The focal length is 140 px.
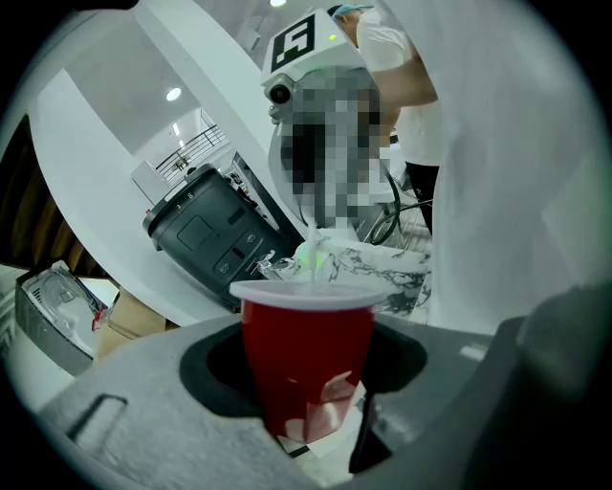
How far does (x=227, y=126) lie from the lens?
469mm

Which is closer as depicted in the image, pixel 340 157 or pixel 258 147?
pixel 340 157

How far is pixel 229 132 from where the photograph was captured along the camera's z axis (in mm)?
494

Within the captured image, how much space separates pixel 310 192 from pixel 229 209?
792 millimetres

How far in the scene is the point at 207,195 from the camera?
2.148 feet

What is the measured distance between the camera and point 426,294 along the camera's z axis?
21.8cm

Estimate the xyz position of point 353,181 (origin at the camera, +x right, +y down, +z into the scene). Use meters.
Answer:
(0.032, -0.042, 0.091)

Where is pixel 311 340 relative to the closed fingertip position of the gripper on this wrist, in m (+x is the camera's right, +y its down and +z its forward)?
(-0.006, -0.014, -0.058)

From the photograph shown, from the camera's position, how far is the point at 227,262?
29.53 inches

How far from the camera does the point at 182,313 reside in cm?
55.5

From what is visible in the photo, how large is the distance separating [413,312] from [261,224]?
0.862 meters

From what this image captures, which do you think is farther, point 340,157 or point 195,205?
point 195,205

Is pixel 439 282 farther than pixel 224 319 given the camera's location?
Yes

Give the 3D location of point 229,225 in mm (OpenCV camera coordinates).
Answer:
(-426, -100, 744)

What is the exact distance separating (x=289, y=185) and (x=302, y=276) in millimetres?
427

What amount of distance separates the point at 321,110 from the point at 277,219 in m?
1.252

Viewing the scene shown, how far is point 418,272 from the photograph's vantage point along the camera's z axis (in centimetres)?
29.2

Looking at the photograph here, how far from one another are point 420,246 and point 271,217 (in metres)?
1.327

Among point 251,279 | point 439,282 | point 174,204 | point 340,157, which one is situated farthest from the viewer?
point 251,279

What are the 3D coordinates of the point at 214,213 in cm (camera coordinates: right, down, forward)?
(-49.0, -15.8, 68.7)

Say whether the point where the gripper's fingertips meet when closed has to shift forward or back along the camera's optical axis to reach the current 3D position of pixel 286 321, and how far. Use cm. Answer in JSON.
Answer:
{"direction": "back", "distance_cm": 5.8}

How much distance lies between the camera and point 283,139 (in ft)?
0.386

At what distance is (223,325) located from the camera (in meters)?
0.060

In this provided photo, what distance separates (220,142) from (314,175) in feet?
17.616

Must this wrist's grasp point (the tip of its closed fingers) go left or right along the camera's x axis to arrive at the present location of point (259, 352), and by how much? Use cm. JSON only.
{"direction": "left", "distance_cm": 3.0}

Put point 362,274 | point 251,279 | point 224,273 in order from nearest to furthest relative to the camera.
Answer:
point 362,274 < point 224,273 < point 251,279

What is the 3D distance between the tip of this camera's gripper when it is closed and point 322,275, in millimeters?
408
